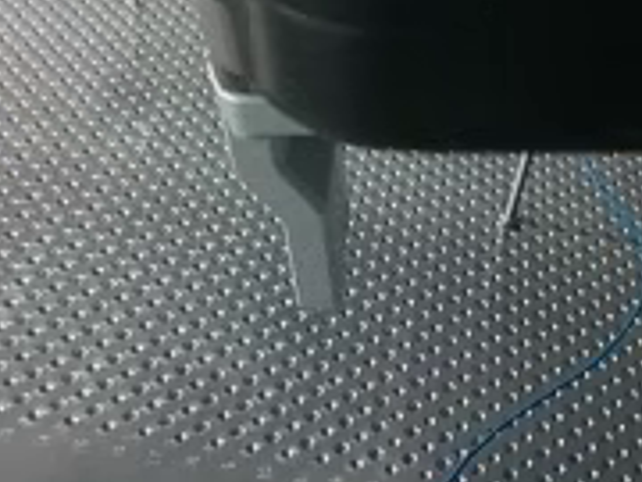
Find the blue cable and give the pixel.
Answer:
(536, 405)

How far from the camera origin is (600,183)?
33.61 inches

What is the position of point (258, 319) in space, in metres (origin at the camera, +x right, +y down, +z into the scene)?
(-0.039, 0.050, 0.696)

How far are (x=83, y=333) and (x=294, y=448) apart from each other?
0.149 m

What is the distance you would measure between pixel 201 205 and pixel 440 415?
0.237 meters

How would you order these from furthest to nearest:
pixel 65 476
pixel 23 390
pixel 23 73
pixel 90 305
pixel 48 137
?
pixel 23 73, pixel 48 137, pixel 90 305, pixel 23 390, pixel 65 476

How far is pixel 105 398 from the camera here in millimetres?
637

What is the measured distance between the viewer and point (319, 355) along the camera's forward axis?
0.679 metres

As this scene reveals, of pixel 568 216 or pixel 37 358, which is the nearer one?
pixel 37 358

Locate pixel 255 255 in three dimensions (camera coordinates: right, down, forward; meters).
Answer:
(-0.044, 0.010, 0.742)

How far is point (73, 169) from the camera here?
78.7cm

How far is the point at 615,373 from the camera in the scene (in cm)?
69.6

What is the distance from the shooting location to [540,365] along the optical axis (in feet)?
2.271

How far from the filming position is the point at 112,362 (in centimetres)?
65.8

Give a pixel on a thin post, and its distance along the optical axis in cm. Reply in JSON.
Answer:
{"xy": [511, 194], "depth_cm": 78.5}

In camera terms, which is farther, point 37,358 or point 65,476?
point 37,358

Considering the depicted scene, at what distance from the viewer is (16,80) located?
860 mm

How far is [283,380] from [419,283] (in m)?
0.131

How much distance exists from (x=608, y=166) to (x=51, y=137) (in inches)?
17.02
